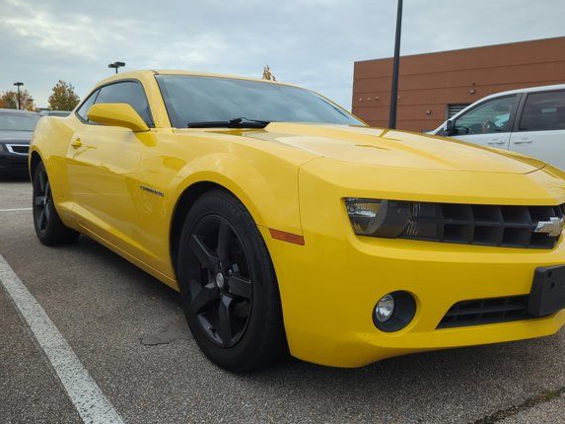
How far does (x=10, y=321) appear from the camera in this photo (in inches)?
99.3

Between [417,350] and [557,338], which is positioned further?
[557,338]

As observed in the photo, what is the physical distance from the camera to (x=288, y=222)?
1.65 meters

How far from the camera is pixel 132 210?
8.65 feet

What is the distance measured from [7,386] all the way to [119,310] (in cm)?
85

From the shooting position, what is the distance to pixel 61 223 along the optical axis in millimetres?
3959

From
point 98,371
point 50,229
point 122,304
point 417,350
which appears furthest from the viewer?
point 50,229

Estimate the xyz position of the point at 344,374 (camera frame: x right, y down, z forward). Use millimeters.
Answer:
(256, 667, 2011)

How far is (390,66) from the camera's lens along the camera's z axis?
24.8m

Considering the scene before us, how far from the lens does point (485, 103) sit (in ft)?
21.4

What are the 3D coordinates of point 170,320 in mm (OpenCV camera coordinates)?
(-586, 568, 2574)

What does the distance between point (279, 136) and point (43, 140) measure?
9.16 ft

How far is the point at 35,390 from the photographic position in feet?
6.10

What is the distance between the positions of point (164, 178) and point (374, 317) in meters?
1.22

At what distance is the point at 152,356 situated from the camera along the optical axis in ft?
7.08

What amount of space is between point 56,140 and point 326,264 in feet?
9.99

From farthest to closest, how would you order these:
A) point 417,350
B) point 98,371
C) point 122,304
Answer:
point 122,304, point 98,371, point 417,350

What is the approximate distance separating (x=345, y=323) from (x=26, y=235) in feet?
12.9

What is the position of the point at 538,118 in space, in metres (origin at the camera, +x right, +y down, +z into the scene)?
(3.17, -1.15, 6.05)

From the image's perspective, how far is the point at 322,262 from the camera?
5.19ft

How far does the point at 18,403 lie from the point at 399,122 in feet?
80.4

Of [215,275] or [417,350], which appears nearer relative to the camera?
[417,350]
